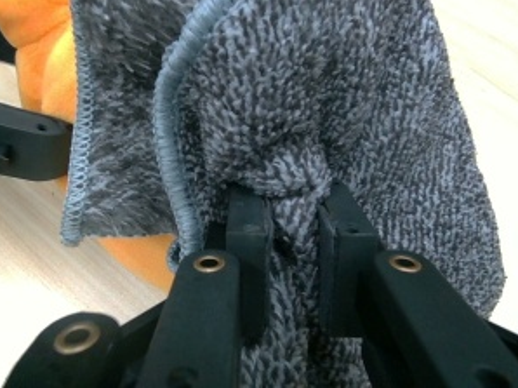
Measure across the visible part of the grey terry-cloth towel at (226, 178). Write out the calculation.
Real span ≈ 11.5 cm
Endpoints: (70, 178), (480, 178)
Span in pixels = 480 - 70 = 410 px
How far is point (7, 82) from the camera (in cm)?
23.7
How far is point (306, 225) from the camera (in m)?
0.084
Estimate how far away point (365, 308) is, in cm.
7.3
